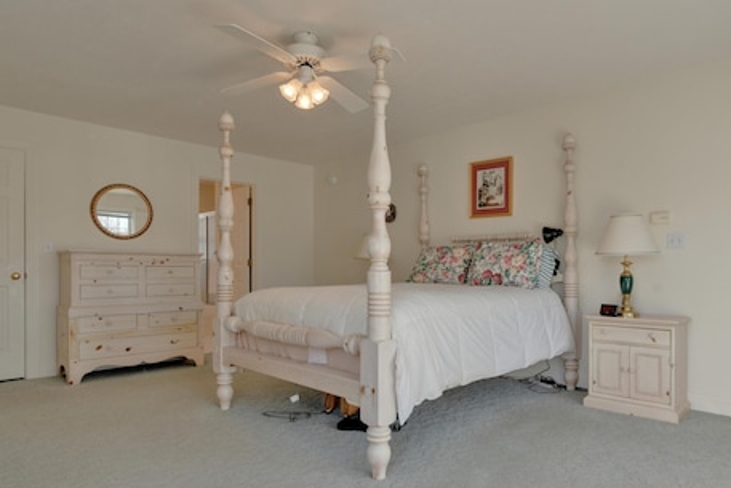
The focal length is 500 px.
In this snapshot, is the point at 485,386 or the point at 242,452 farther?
the point at 485,386

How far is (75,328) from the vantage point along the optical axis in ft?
13.7

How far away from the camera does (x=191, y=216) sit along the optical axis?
5.34 meters

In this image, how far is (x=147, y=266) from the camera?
4586 millimetres

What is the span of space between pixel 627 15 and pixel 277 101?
2524mm

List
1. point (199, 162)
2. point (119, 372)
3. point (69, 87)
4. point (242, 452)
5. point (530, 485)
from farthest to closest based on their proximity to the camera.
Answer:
point (199, 162) > point (119, 372) > point (69, 87) > point (242, 452) > point (530, 485)

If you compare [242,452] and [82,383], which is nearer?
[242,452]

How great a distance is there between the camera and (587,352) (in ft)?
11.5

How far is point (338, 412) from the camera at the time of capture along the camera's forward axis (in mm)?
3204

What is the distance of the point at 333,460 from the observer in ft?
7.93

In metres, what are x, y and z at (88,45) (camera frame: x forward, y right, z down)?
(3.10, -1.60, -1.14)

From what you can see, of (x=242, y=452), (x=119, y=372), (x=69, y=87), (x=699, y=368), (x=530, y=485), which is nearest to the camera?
(x=530, y=485)

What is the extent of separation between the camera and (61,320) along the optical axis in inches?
173

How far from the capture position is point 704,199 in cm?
318

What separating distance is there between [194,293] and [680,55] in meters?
4.34

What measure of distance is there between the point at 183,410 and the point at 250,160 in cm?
326

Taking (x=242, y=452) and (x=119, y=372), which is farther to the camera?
(x=119, y=372)

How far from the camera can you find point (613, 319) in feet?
10.4

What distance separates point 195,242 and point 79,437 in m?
2.77

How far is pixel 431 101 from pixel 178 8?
1.97 m

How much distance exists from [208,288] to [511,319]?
685cm

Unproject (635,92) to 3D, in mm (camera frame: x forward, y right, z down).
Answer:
(3567, 1961, -1094)

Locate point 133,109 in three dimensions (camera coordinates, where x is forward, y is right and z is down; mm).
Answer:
(4297, -1888, -1087)
